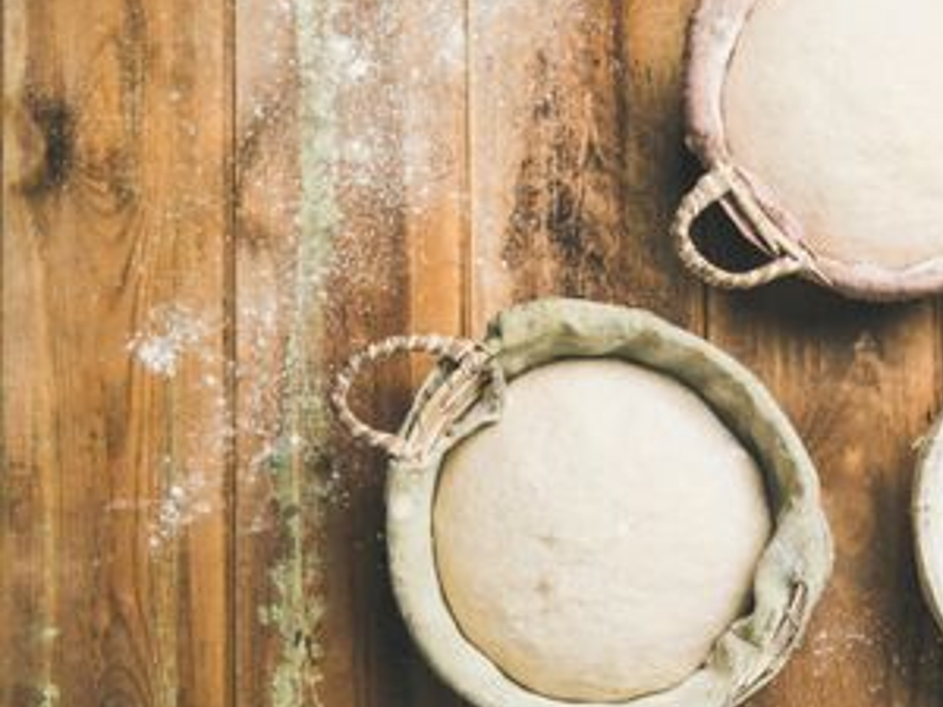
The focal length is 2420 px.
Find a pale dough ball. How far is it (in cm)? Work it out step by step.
Pixel: (598, 532)
Opposite edges: (545, 692), (652, 372)
Size in pixels = √((652 - 545)² + (692 - 372)²) = 337 px
Physical size ≈ 16.5 cm
Depth = focal length × physical size / size in pixels = 2420 × 16.5 / 337 = 118.5 cm
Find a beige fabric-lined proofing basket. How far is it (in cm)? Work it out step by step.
Pixel: (482, 400)
Opposite edges: (375, 344), (784, 658)
Size in pixels = √((784 - 375)² + (658 - 344)²) = 516 px
Physical size ≈ 25.1 cm
Depth = focal length × physical size / size in pixels = 2420 × 25.1 / 516 = 117.7 cm
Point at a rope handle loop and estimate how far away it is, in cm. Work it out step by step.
Pixel: (444, 403)
Opposite edges: (344, 422), (491, 353)
Size in pixels = √((491 - 344)² + (422 - 353)²) = 162 px
Physical size ≈ 7.9 cm
Depth = focal length × physical size / size in pixels = 2420 × 7.9 / 162 = 118.0 cm
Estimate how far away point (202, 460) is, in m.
1.266
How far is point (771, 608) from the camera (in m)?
1.171
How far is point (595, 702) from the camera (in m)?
1.193
